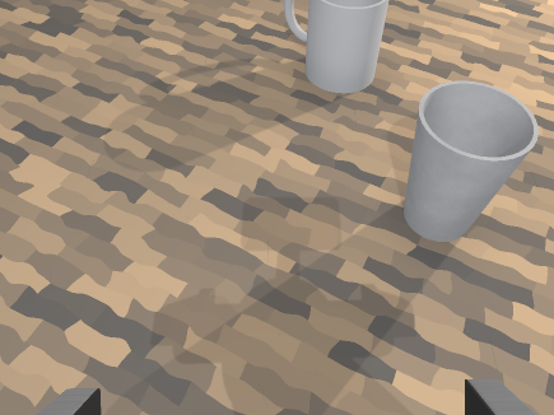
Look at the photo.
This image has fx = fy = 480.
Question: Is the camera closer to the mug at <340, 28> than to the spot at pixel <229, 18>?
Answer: Yes.

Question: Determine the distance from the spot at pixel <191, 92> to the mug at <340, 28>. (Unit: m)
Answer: 0.160

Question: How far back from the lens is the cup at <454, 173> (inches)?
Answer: 11.9

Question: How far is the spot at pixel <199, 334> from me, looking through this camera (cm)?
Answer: 32.9

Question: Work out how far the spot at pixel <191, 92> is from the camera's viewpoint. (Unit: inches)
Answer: 19.0

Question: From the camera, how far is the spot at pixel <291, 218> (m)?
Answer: 0.388

